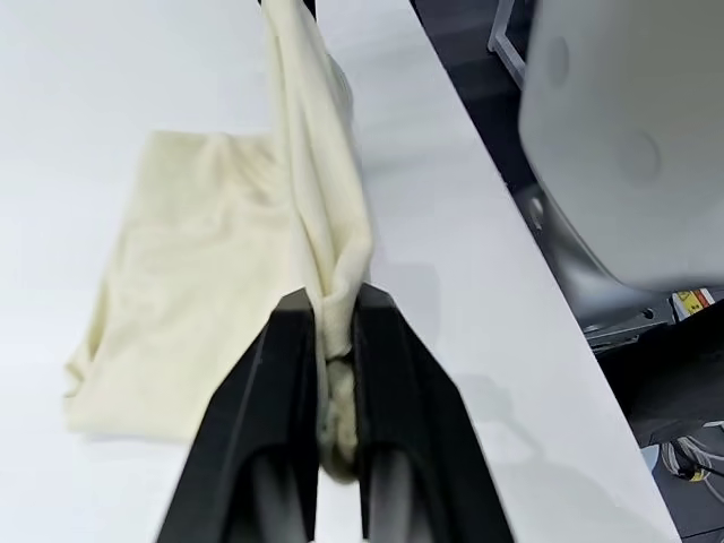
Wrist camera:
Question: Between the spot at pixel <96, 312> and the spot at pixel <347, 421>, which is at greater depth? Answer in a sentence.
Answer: The spot at pixel <96, 312> is further away.

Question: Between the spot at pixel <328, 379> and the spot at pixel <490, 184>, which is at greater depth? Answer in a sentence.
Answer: The spot at pixel <490, 184> is further away.

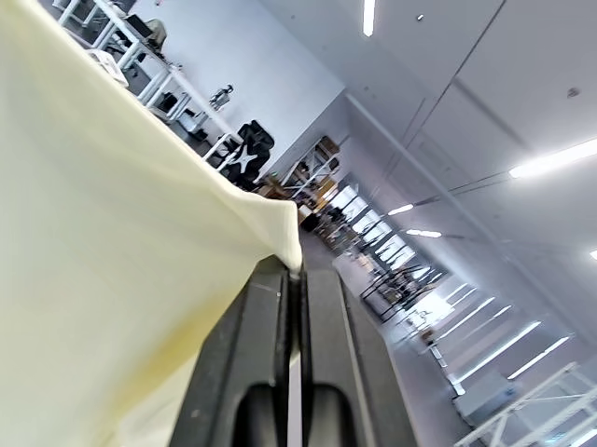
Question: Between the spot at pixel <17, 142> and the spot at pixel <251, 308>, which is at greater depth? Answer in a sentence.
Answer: The spot at pixel <17, 142> is further away.

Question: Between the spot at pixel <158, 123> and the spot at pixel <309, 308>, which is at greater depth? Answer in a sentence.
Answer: The spot at pixel <158, 123> is further away.

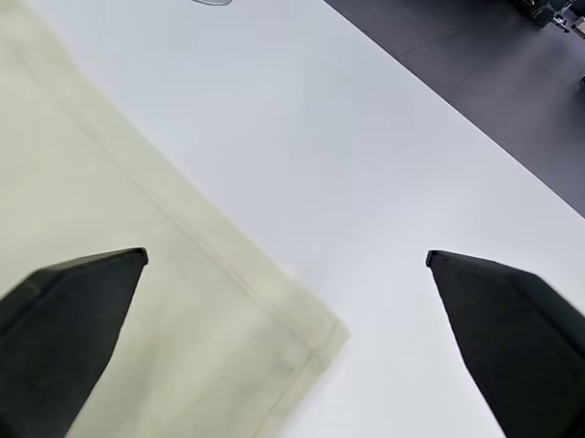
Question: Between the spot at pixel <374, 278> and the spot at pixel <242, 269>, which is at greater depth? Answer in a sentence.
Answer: The spot at pixel <374, 278> is further away.

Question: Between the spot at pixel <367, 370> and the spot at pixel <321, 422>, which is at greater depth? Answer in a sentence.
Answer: The spot at pixel <367, 370> is further away.

